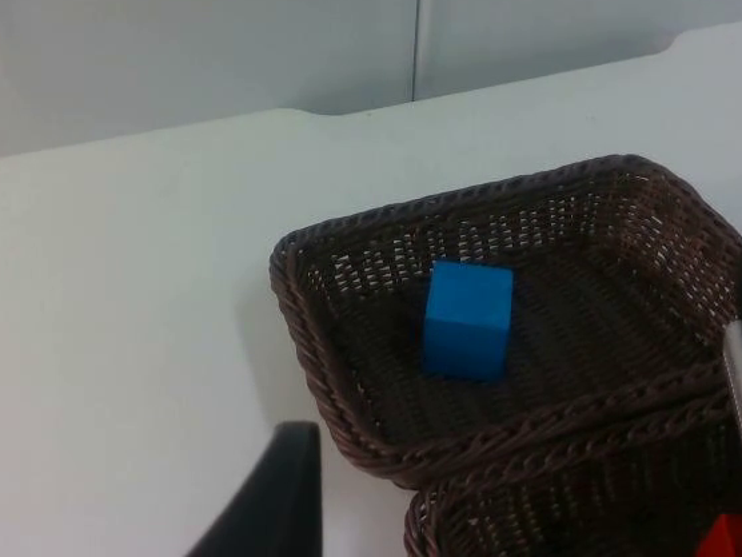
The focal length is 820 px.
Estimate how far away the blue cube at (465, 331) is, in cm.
50.4
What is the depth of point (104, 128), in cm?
71.1
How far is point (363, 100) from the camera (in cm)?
78.0
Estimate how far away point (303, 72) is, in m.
0.74
